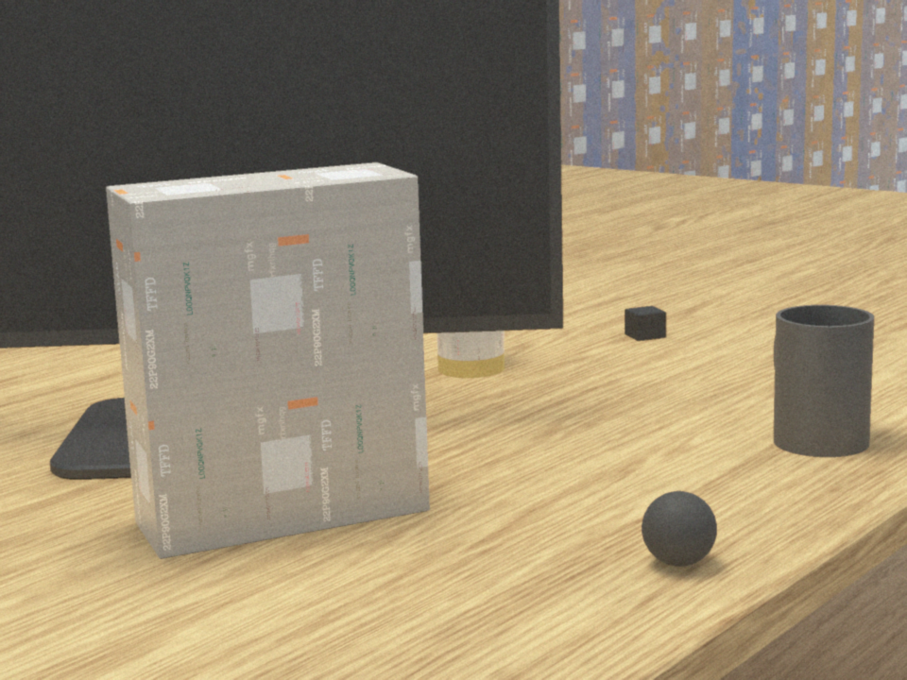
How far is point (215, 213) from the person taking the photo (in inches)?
34.95

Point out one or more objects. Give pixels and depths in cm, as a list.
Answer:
- ball (679, 528): 86.4 cm
- block (645, 323): 137.8 cm

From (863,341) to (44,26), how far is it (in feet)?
1.960

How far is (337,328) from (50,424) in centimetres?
36.0

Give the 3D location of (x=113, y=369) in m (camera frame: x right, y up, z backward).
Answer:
(-0.294, -0.026, -1.343)

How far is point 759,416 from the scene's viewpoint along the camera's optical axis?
115.5 centimetres

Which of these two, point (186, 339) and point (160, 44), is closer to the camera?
point (186, 339)

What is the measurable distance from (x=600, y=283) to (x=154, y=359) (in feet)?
2.611

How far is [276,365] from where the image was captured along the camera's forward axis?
92.2cm

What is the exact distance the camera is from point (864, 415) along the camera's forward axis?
106.3cm

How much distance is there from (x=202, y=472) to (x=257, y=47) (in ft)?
1.048

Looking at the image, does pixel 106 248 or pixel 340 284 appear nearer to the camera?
pixel 340 284

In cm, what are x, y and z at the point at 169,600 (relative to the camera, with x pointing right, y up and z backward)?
(-15.8, -14.5, -86.2)

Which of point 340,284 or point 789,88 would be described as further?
point 789,88

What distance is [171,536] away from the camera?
92.0cm

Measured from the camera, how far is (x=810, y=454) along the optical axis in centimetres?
106.4

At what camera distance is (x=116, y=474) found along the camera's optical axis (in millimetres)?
1062

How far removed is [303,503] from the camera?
3.114ft
